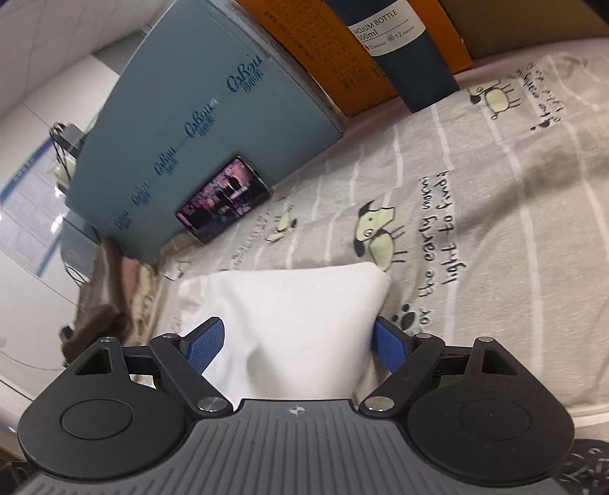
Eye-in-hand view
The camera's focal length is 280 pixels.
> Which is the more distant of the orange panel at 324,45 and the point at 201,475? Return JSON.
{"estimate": "orange panel at 324,45"}
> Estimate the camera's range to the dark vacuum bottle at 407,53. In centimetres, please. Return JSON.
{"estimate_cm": 19.3}
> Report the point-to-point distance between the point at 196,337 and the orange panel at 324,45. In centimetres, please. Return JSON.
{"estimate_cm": 33.7}
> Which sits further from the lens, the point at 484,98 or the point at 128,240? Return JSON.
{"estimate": "point at 128,240"}
